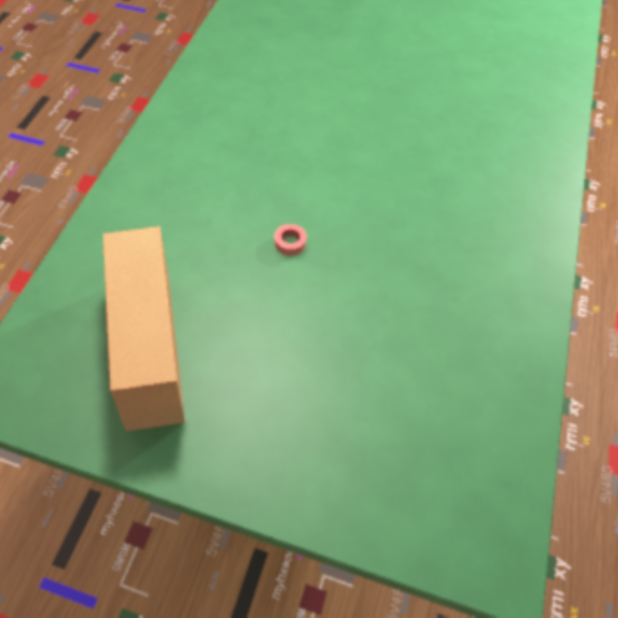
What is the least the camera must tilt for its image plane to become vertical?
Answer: ~56°
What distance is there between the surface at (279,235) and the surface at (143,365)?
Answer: ~0.359 meters
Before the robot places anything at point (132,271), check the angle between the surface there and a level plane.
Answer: ~0°
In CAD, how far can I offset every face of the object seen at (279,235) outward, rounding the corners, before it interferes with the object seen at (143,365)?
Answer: ~0.179 meters
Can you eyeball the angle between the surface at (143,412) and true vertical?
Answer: ~0°
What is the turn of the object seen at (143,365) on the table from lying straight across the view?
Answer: ~78°
